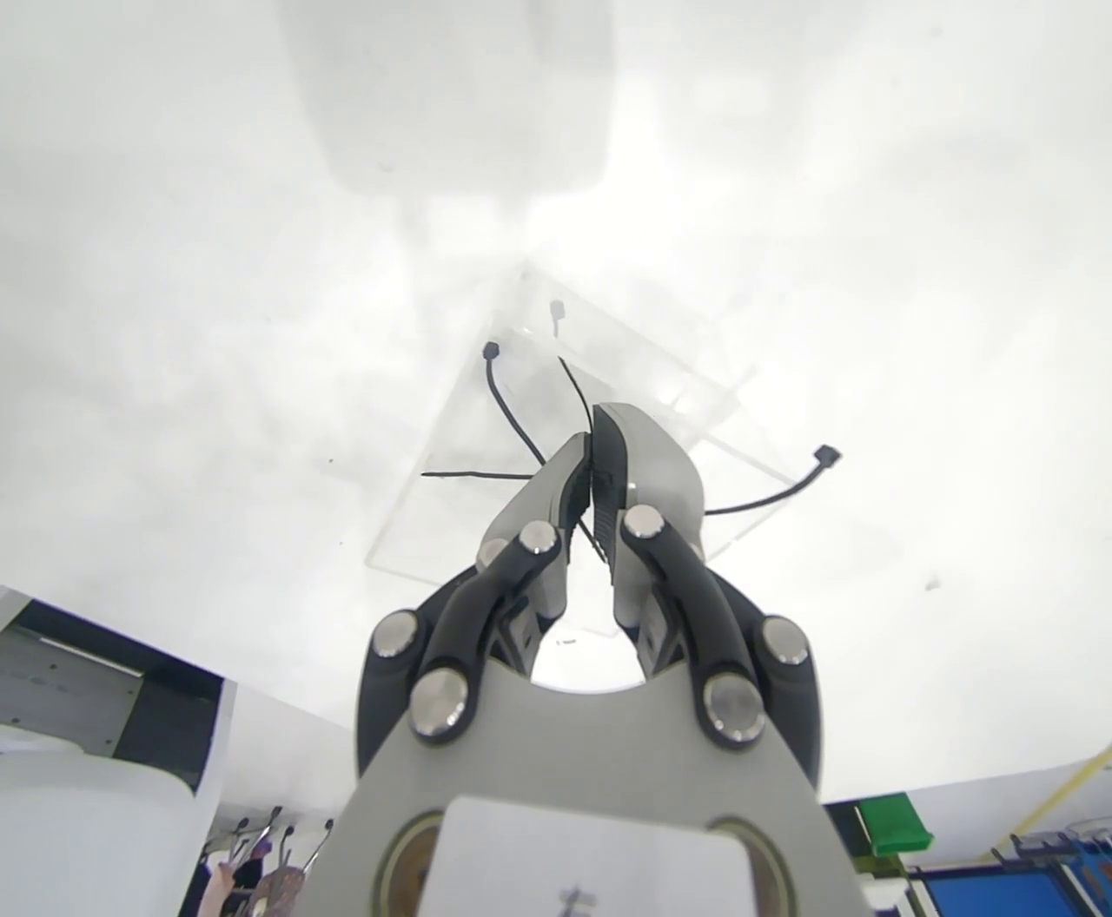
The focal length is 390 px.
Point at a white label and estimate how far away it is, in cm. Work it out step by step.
Position in the image: (504, 858)
Edges: (434, 856), (747, 856)
Size in the image = 747 - 434 = 313 px
Physical size ≈ 3.5 cm
Depth = focal length * physical size / size in the image = 390 * 3.5 / 313 = 4.4 cm
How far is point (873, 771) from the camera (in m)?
0.391
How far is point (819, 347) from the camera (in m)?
0.130
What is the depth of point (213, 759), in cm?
36.3
